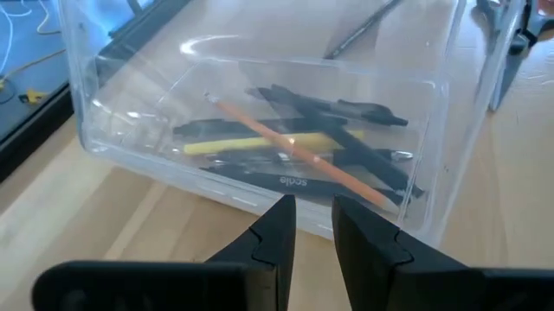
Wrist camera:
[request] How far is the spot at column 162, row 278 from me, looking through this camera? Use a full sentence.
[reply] From the viewpoint of this photo, the spot at column 162, row 278 is 0.035 m away.
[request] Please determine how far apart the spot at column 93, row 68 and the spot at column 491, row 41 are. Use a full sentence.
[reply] The distance from the spot at column 93, row 68 to the spot at column 491, row 41 is 0.402 m.
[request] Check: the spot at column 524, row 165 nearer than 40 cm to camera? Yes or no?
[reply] Yes
